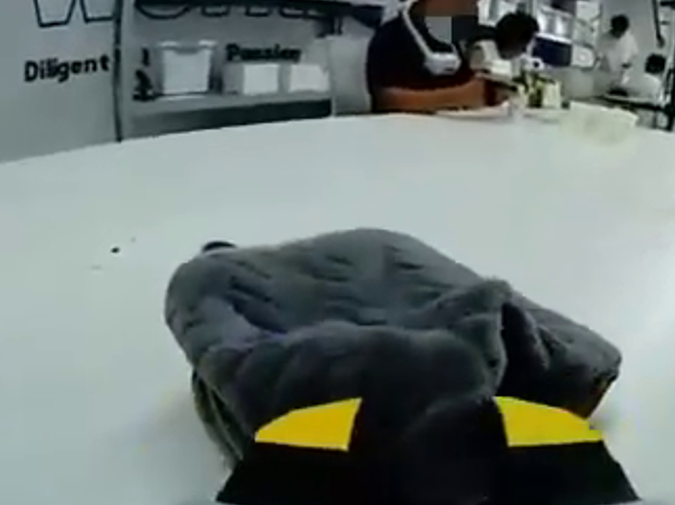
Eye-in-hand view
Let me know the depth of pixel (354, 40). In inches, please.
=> The distance between the lens and pixel (354, 40) is 63.0 inches.
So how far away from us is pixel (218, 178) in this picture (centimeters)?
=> From the lens, pixel (218, 178) is about 64.5 centimeters away.
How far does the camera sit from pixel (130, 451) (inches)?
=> Looking through the camera, pixel (130, 451) is about 8.0 inches away.
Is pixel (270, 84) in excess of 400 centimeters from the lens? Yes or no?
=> no
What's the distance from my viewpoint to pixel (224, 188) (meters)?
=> Pixel (224, 188) is at a depth of 0.593 meters.
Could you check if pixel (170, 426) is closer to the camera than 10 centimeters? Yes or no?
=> no
